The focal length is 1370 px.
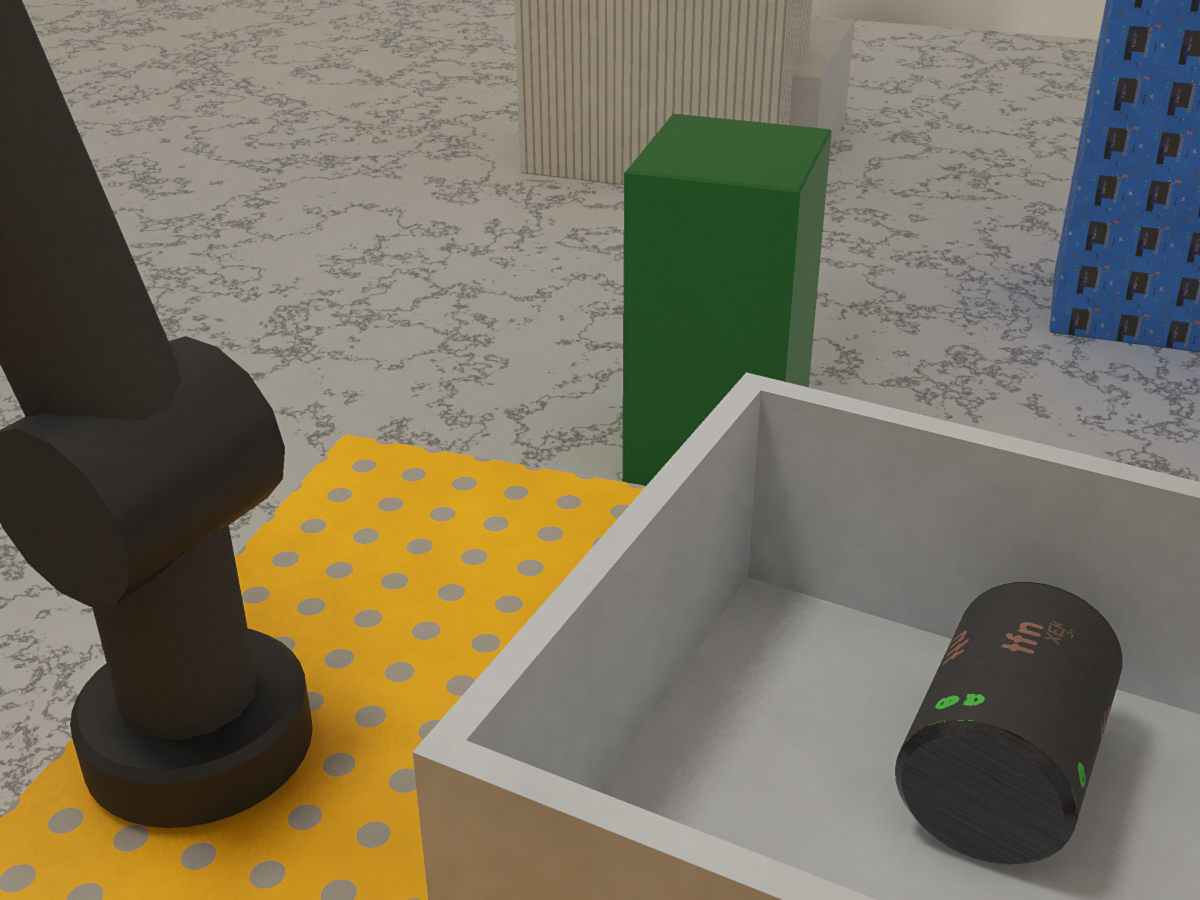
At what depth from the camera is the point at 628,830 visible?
0.443 metres

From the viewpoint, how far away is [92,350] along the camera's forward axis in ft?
1.676

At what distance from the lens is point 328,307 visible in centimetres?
290.7

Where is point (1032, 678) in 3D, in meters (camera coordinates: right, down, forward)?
(0.179, 0.094, 0.567)

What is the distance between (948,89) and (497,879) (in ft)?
13.087

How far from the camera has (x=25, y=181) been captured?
488mm

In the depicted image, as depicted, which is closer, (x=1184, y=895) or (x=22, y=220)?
(x=22, y=220)

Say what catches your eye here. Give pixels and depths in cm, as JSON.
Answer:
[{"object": "can", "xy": [1012, 724], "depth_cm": 54.4}]

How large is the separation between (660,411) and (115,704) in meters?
1.667

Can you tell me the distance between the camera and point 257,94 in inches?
161.63

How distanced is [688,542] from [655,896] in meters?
0.219

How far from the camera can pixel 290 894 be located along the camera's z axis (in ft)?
1.870

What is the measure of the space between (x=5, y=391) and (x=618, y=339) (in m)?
1.186

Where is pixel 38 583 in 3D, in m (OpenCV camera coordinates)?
(-0.864, 0.206, 2.112)

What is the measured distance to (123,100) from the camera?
4063 mm

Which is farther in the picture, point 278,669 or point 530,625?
point 278,669

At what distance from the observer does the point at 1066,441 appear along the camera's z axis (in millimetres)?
2447

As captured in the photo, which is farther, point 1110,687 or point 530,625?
point 1110,687
